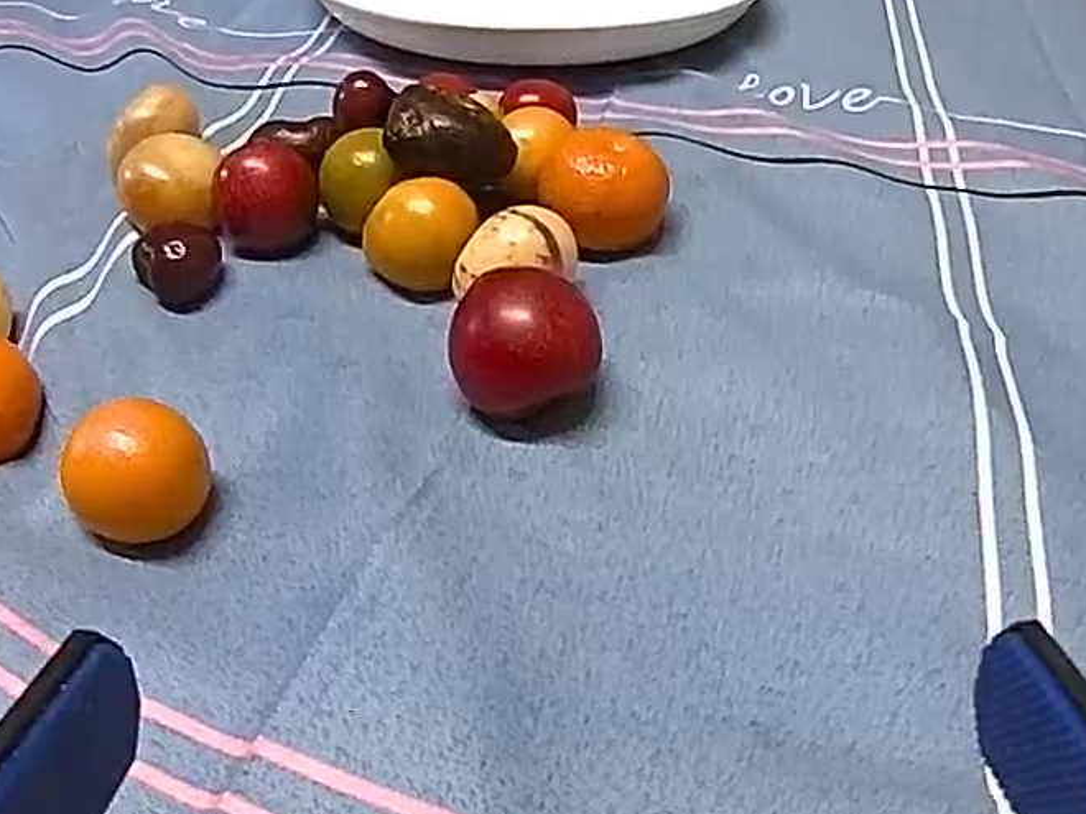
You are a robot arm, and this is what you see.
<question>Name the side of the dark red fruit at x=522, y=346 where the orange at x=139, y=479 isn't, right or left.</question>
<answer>right</answer>
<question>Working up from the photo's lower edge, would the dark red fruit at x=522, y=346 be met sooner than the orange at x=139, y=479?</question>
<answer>no</answer>
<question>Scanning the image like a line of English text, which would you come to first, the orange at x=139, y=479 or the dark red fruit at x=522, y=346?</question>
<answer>the orange</answer>
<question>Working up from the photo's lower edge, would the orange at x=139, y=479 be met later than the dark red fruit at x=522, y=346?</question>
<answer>no</answer>
